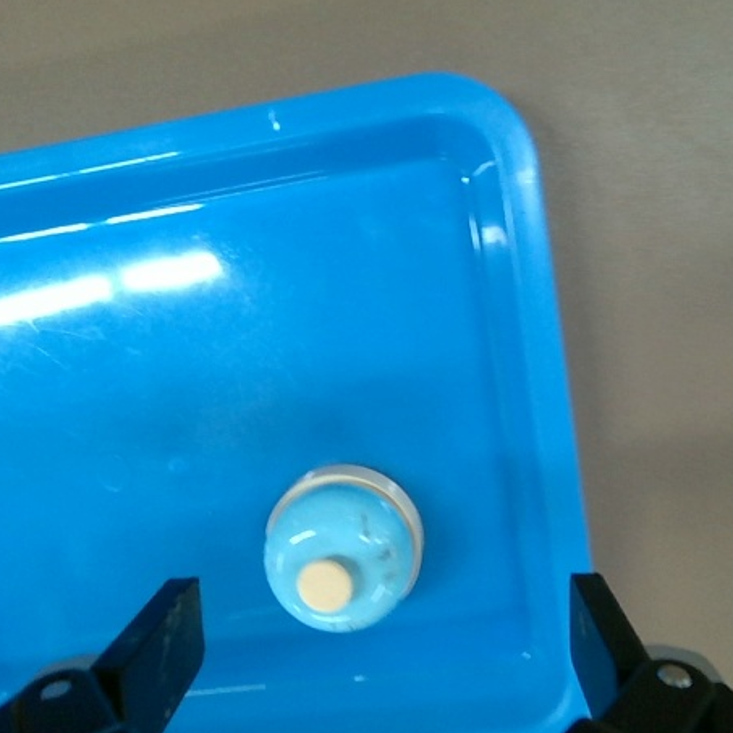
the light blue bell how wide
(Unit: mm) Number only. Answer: 61
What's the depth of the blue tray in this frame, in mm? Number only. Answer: 218
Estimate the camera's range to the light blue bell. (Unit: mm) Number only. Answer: 228
